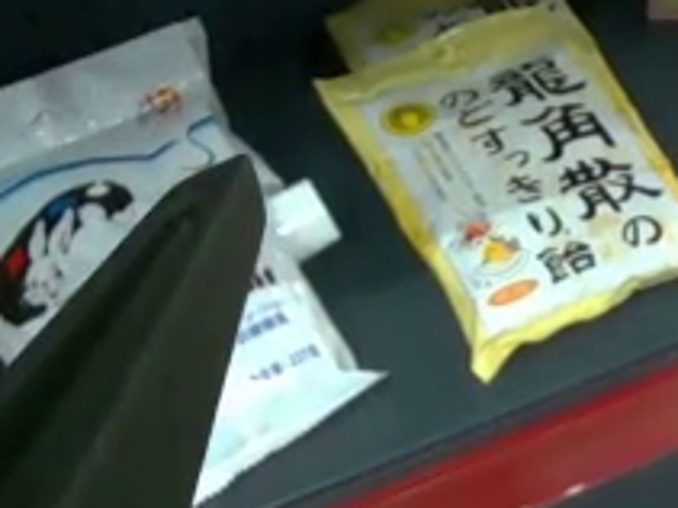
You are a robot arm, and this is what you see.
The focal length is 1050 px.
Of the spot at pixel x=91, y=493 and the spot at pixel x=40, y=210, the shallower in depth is the spot at pixel x=91, y=493.
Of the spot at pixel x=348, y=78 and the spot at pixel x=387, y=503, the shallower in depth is the spot at pixel x=387, y=503.
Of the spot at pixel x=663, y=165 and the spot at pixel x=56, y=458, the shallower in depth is the spot at pixel x=56, y=458.
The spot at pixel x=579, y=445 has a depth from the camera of 44.4 cm.
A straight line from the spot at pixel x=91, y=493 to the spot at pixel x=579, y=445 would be 38.0 cm long.
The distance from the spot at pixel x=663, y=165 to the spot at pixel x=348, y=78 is 16.6 cm.
